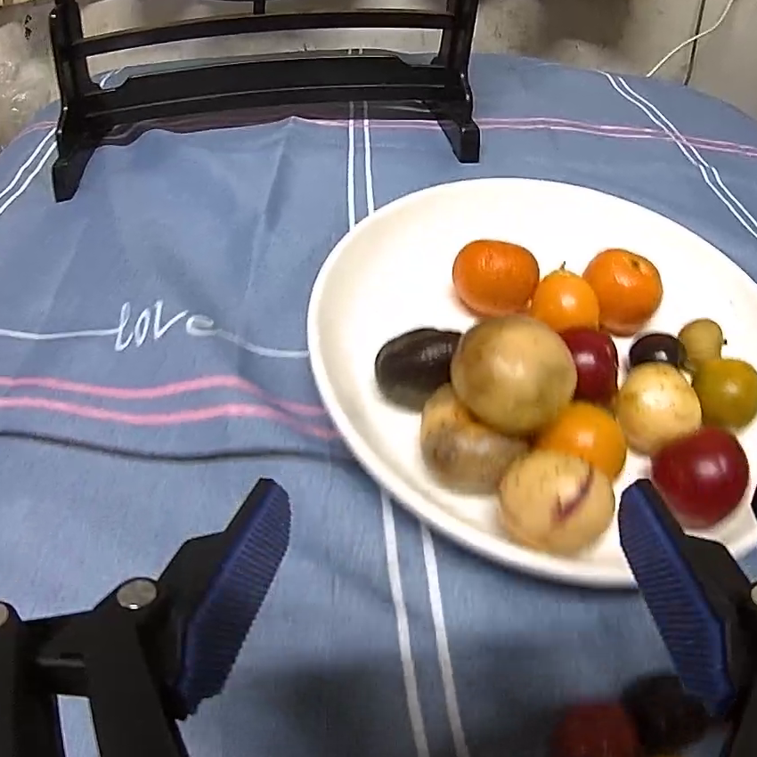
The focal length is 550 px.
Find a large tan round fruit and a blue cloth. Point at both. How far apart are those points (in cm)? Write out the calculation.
Large tan round fruit: pixel (513, 369), depth ≈ 18.5 cm
Blue cloth: pixel (118, 345), depth ≈ 24.4 cm
Gap in the image plane ≈ 19.2 cm
Depth gap = 24.4 − 18.5 = 5.9 cm
Total distance = √(gap in the image plane² + depth gap²) = √(19.2² + 5.9²) = 20.1 cm
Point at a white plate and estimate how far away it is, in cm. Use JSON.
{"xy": [385, 280], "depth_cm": 28.0}
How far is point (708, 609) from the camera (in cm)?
7.3
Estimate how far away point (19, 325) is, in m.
0.243
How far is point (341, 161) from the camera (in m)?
0.403
